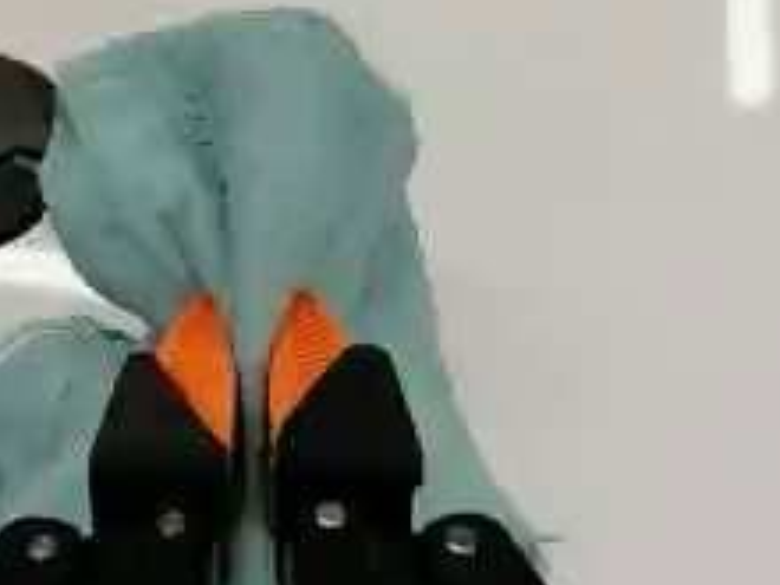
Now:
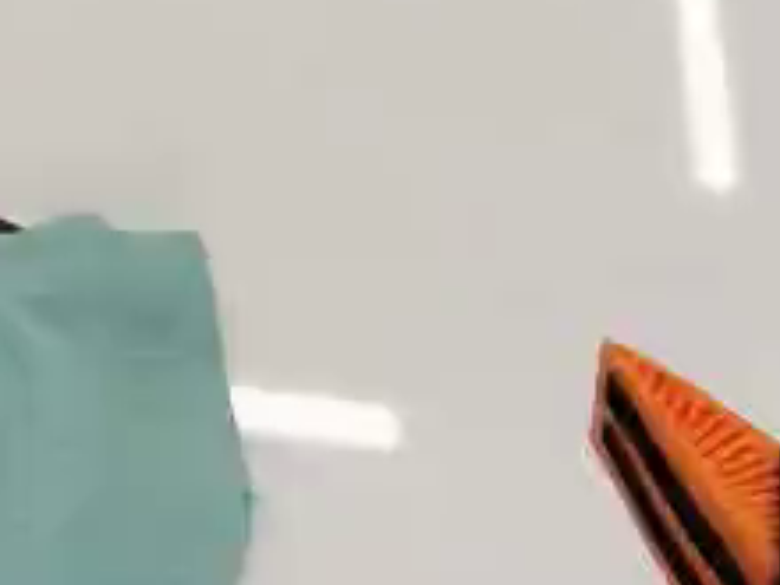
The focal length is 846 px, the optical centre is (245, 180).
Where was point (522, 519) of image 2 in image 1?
[619, 415]
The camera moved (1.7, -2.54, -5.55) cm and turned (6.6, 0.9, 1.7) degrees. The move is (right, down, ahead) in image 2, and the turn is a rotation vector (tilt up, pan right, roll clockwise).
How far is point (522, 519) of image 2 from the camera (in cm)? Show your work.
In image 1: (619, 415)
Lens distortion: small
Without the rotation = (619, 415) rotated by (-6.6, -0.9, -1.7) degrees = (626, 510)
Disparity in x = 626 - 522 = 104 px
Pixels from centre = 626 - 245 = 381 px
Depth = (focal length * move right - pixels from centre * move ahead) / disparity = (846 * 1.7 - 381 * (-5.55)) / 104 = (1438.2 - (-2114.55)) / 104 = 3552.75 / 104 = 34.2 cm
